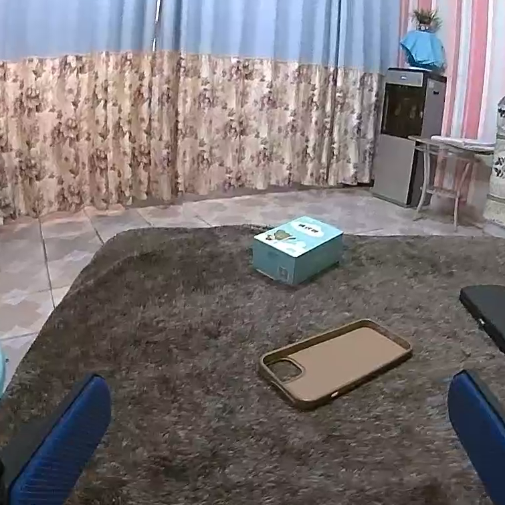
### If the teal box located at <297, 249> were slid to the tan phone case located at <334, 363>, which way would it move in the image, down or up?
down

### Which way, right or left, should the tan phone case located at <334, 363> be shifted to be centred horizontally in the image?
left

